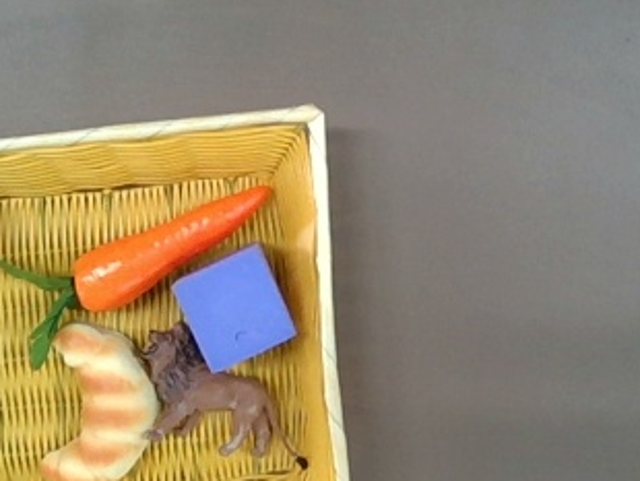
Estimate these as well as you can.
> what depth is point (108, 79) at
Roughly 547 mm from the viewpoint.
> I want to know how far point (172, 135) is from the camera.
Looks like 485 mm.
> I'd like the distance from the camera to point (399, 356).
573 mm.
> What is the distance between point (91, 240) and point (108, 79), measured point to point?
That's roughly 110 mm.
